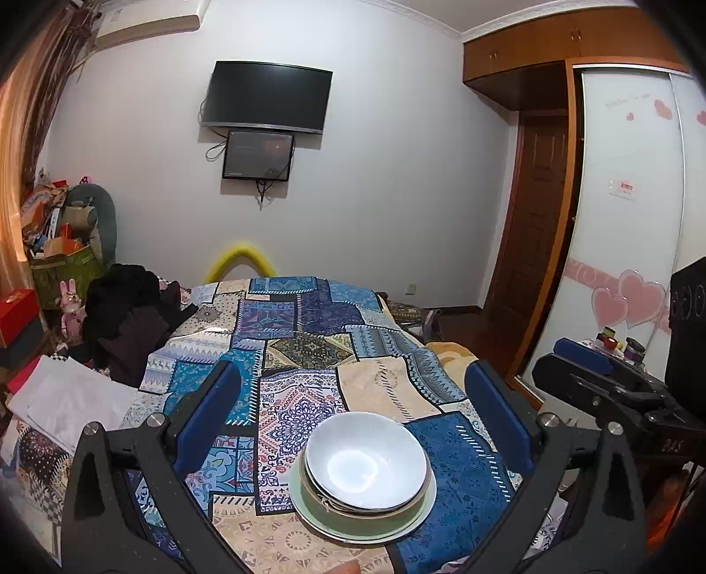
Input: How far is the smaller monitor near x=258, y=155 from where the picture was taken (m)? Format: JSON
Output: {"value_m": 1.3}
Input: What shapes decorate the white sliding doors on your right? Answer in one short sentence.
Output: The white sliding doors are decorated with pink hearts.
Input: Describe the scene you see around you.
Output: You are in a bedroom, facing a surface covered with patchwork fabric in blue and cream, with a stack of dishes on it between your gripper's jaws. Two dark screens hang on the white wall ahead, and clothes and assorted items are piled up on the left. On the right are a brown door and white sliding doors with wooden cupboards above.
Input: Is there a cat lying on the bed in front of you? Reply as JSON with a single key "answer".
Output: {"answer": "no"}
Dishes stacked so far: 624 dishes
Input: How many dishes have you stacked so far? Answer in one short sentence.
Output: You have stacked 624 dishes so far.
